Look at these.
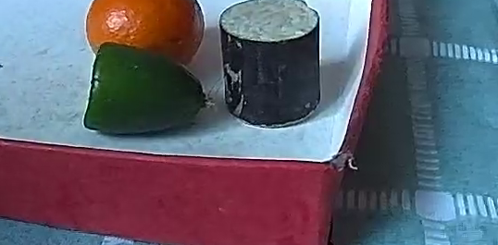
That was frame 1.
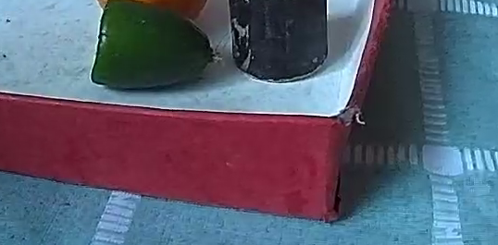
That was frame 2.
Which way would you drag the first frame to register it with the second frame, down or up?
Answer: up
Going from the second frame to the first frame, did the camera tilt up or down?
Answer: up
